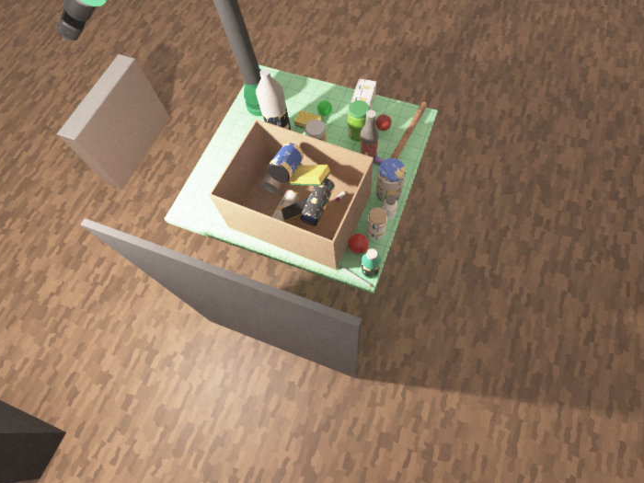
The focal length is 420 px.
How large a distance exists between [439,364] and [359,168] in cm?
114.7

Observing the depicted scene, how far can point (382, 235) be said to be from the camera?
1.35 m

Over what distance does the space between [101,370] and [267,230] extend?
4.579 ft

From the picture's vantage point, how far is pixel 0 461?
5.460ft

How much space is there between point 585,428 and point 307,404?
1.24m

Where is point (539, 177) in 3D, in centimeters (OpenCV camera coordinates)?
(123.8, -36.8, 237.1)

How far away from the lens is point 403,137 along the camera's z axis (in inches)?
59.44

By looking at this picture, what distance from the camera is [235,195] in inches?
54.74

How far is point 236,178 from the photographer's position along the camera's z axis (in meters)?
1.35

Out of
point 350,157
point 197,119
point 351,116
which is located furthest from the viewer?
point 197,119

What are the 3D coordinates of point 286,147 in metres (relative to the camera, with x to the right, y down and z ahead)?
(-0.108, -0.286, 1.280)

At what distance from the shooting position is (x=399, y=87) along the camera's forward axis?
270.0 cm

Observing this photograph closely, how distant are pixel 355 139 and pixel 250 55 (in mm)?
455

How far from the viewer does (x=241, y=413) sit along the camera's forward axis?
6.472ft

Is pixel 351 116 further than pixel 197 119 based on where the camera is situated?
No

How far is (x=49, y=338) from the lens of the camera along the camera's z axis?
218.3 cm

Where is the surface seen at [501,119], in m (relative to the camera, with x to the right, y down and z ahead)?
(1.100, -0.749, 2.549)

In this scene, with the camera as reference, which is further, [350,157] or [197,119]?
[197,119]

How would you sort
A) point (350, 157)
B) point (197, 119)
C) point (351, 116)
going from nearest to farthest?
point (350, 157), point (351, 116), point (197, 119)

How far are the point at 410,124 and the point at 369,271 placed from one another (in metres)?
0.61

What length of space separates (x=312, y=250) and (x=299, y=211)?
5.77 inches

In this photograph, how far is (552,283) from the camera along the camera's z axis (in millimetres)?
2119
